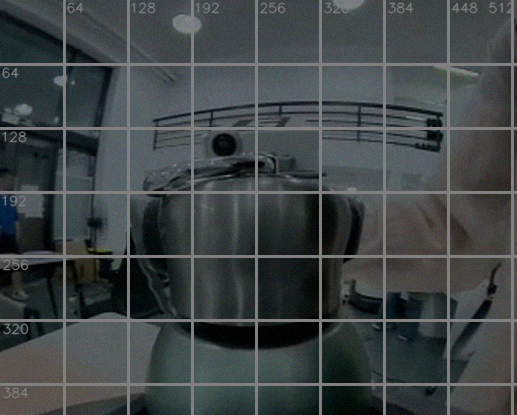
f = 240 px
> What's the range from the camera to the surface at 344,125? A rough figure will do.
~460cm
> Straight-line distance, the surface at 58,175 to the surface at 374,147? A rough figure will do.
~591cm
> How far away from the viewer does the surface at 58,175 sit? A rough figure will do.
~387cm
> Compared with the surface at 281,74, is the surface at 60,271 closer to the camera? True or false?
true
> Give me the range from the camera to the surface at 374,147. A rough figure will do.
~438cm
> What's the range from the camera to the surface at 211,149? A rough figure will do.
~18cm
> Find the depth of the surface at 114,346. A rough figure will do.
~40cm
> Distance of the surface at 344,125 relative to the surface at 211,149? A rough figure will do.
~498cm
